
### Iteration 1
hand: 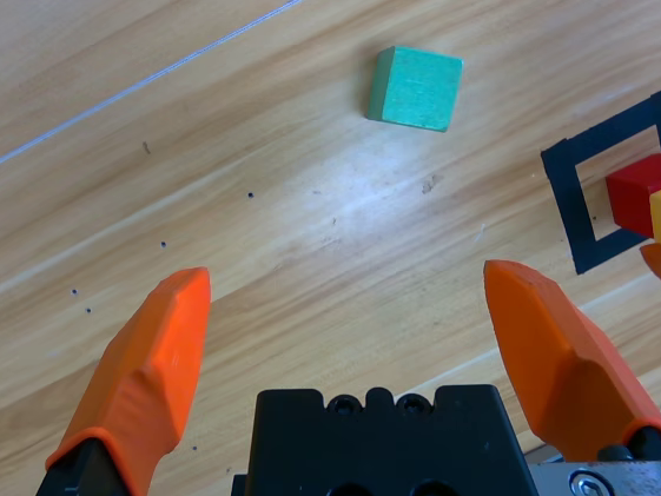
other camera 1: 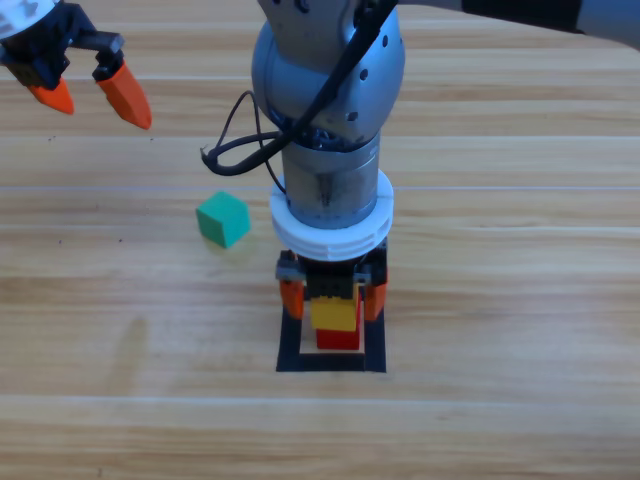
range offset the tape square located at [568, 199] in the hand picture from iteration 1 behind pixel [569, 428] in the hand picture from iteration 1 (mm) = 237

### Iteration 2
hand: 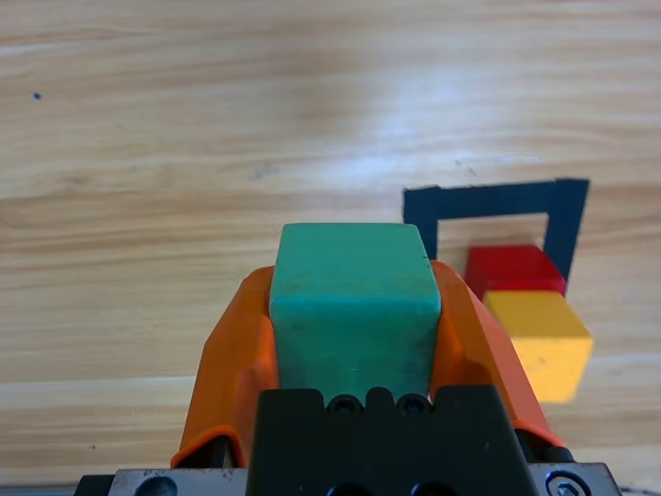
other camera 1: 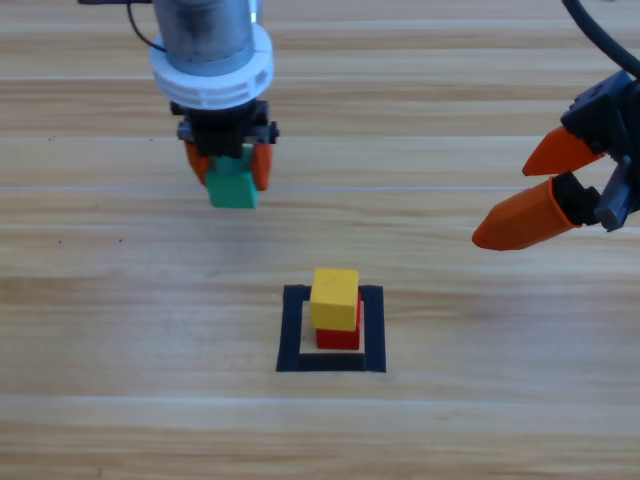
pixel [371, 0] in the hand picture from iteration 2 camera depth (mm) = 216
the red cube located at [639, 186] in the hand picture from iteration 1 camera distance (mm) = 304
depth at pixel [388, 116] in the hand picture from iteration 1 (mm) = 260
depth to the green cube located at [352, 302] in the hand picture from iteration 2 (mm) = 110
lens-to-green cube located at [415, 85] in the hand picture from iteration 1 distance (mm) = 257
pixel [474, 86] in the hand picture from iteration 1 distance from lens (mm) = 302
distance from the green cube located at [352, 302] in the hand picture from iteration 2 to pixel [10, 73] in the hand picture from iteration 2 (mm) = 229
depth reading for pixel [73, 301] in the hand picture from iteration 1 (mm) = 309
